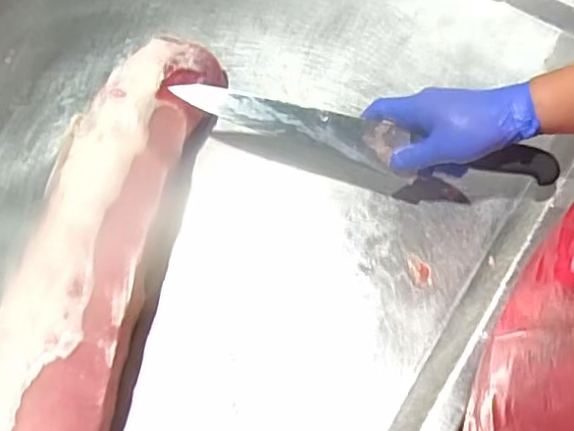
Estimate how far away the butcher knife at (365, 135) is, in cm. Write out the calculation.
Edges: (175, 97), (559, 169)
Real size across the view ≈ 36.2 cm
Size in the image = √((559 - 175)² + (169 - 97)²) = 391 px
Focal length ≈ 590 px
Distance from the camera = focal length · real size / size in the image = 590 · 36.2 / 391 = 54.6 cm
